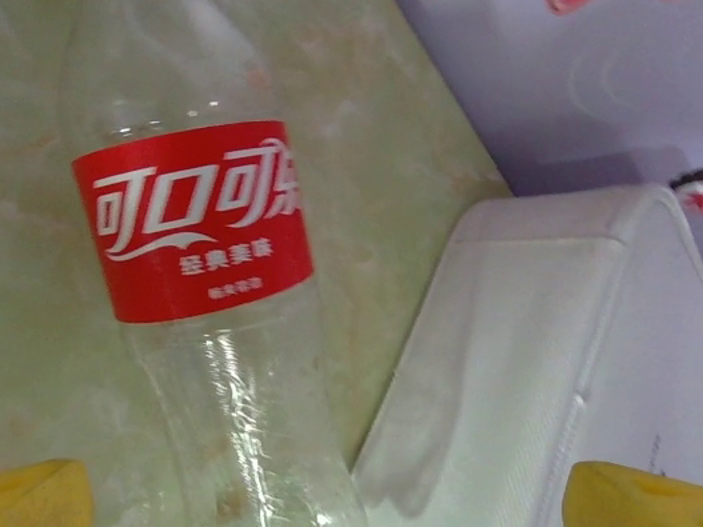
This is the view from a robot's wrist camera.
**Does a 10cm opening suffice to grasp the red-print label across its width? (yes/no)**
yes

